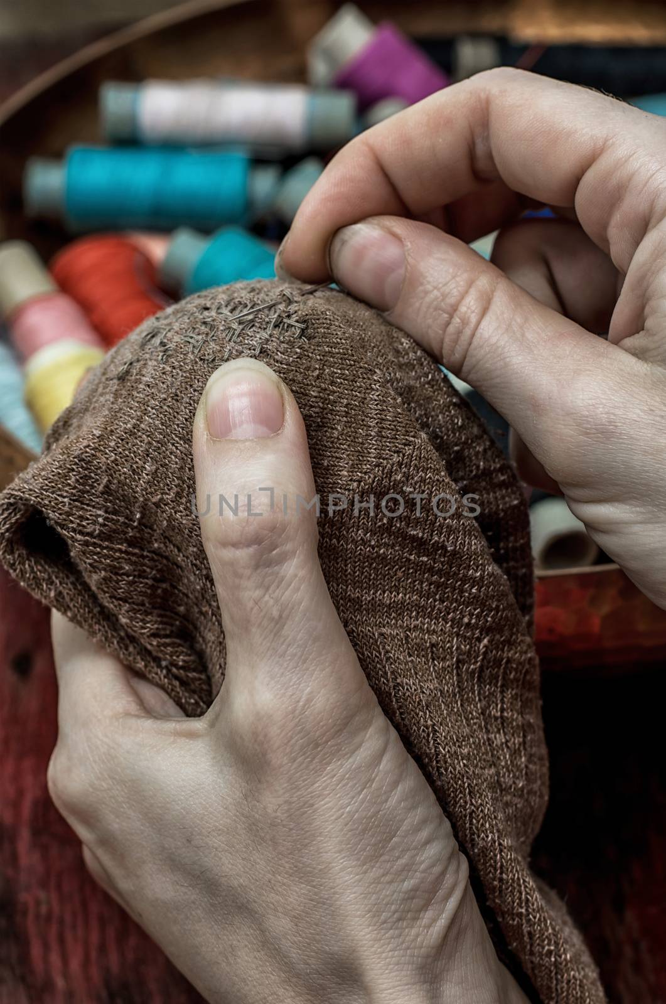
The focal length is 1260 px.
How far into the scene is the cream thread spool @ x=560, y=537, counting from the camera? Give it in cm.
25
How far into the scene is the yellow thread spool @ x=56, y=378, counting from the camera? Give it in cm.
28
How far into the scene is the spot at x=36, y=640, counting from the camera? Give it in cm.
26
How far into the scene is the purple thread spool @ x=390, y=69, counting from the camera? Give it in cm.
33
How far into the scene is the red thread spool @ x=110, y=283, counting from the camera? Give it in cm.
31
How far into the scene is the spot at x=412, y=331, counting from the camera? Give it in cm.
21
